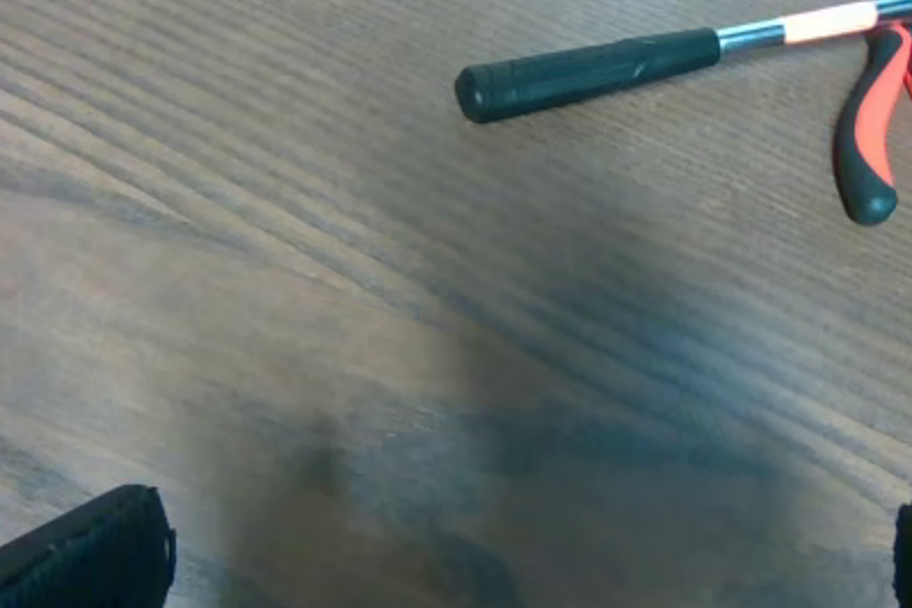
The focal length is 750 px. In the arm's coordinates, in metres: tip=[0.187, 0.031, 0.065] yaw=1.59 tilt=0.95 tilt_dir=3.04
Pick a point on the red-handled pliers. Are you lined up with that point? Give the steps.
Red-handled pliers: at (904, 60)
Going straight down, the gripper lands at: (469, 583)
Gap right in the image ≈ 0.134 m
Gap up in the image ≈ 0.161 m
Image right, in the arm's axes = (cos(yaw), sin(yaw)) = (cos(1.59), sin(1.59)) = (-0.019, 1.000)
Image up, in the arm's axes = (-sin(yaw), cos(yaw)) = (-1.000, -0.019)
Move = gap right × image right + gap up × image up = 0.134 × (-0.019, 1.000) + 0.161 × (-1.000, -0.019) = (-0.164, 0.131) m
Goal = tip + move = (0.187, 0.031) + (-0.164, 0.131) = (0.023, 0.162) m
Length of the move = √((-0.164)² + 0.131²) = 0.210 m
Lined up (within 0.02 m)? 0.210 ≥ 0.02, so no
